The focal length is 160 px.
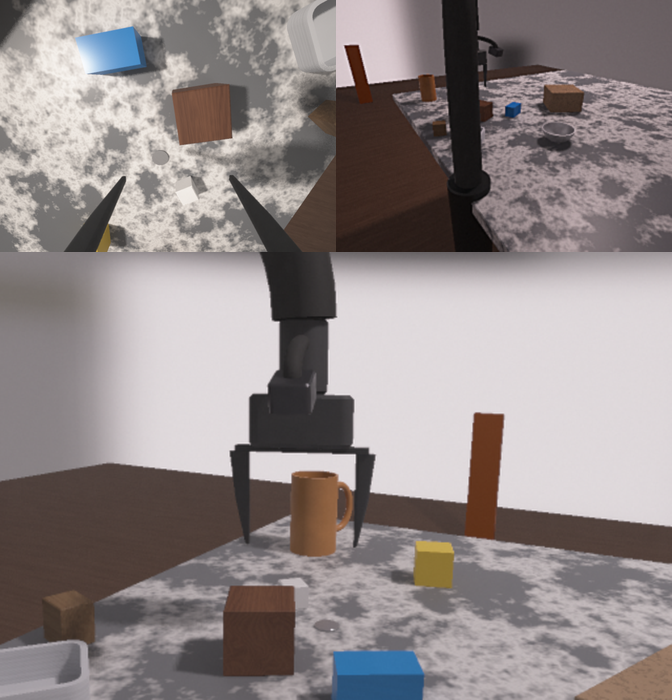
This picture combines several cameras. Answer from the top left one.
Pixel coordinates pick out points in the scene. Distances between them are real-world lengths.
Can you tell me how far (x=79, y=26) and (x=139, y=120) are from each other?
138 millimetres

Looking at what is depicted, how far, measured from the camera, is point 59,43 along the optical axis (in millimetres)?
204

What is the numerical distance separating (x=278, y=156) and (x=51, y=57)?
1.136ft

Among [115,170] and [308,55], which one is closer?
[308,55]

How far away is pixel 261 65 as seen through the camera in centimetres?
20.1

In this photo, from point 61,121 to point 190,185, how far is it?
0.21m

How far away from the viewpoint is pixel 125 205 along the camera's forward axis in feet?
0.89

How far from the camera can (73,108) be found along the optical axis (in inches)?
8.96

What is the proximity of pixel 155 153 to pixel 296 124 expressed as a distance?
205 millimetres

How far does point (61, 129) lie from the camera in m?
0.24

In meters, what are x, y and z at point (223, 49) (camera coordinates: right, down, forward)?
(0.070, -0.096, 0.198)

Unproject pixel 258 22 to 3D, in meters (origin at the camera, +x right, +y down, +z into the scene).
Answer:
(0.109, -0.124, 0.188)

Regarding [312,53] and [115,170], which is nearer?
[312,53]

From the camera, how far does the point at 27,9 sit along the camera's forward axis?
195mm

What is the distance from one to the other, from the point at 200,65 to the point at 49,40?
196 millimetres

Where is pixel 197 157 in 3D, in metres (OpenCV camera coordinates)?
(0.045, 0.049, 0.242)

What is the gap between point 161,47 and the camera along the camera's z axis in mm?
200

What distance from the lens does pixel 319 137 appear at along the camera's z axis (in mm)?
225

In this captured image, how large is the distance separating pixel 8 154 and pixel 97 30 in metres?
0.24

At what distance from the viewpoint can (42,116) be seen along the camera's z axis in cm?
23.3
